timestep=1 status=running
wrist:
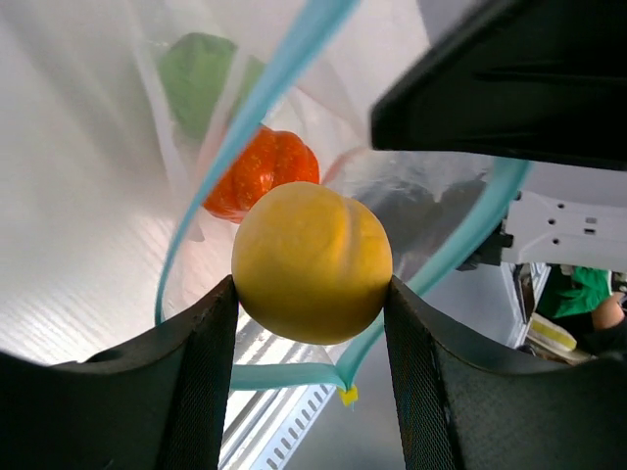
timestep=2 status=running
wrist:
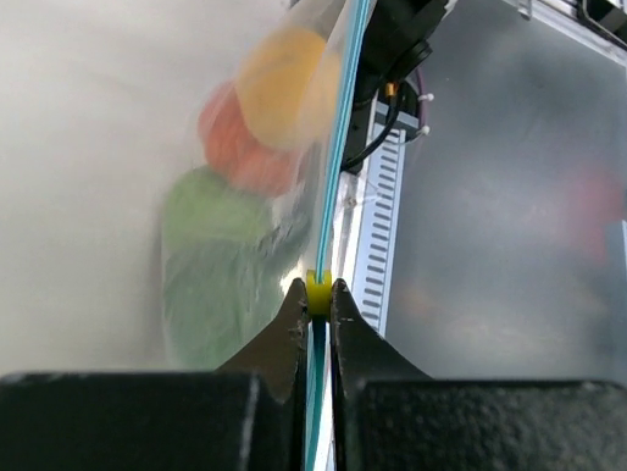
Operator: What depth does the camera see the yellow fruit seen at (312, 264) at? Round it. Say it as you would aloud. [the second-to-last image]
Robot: Five inches.
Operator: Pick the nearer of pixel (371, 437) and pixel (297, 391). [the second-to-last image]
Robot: Pixel (297, 391).
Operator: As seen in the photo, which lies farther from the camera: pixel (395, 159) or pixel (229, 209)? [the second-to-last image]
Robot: Pixel (395, 159).
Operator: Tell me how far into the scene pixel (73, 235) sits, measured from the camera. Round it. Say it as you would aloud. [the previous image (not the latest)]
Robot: Ten inches.
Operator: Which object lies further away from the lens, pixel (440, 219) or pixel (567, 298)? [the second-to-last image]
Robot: Pixel (567, 298).
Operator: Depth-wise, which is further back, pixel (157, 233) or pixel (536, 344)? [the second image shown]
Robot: Pixel (536, 344).
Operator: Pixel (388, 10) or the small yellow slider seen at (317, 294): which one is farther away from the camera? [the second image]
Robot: Pixel (388, 10).
